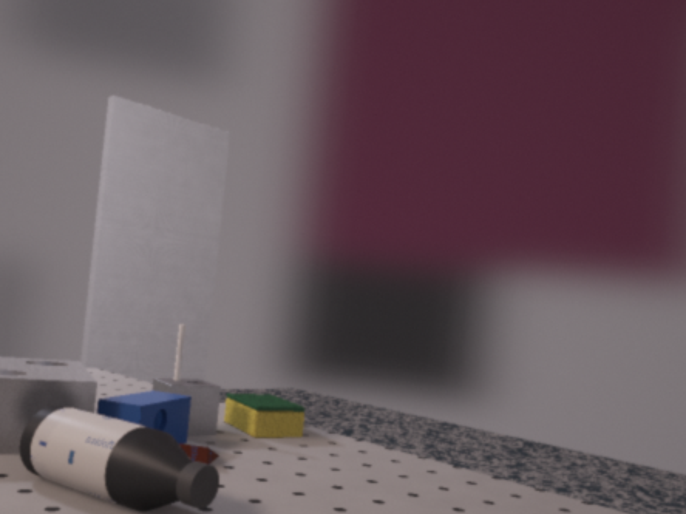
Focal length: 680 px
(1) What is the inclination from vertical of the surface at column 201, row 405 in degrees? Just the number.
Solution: 0
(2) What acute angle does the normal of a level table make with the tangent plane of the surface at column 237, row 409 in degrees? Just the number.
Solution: 1
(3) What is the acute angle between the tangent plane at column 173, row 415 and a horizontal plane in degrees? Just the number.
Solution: 89
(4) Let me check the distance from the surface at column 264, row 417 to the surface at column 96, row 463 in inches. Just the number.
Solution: 13.4
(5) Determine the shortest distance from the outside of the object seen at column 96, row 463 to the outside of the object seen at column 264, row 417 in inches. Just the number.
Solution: 10.2
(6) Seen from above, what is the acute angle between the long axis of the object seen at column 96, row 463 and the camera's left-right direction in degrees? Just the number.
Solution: 31
